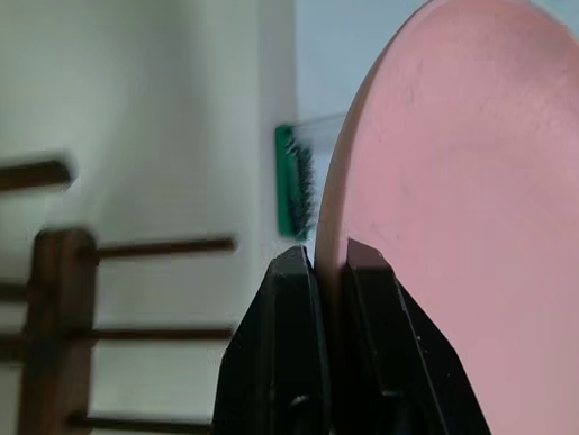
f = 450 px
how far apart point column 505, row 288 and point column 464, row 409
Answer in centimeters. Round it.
~11 centimeters.
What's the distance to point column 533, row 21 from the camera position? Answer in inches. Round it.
~6 inches.
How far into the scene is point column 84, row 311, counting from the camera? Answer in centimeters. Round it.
~21 centimeters.
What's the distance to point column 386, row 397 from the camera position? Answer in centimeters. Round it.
~6 centimeters.
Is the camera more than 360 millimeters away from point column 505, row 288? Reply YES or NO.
NO.
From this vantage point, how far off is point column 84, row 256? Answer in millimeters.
~208 millimeters.
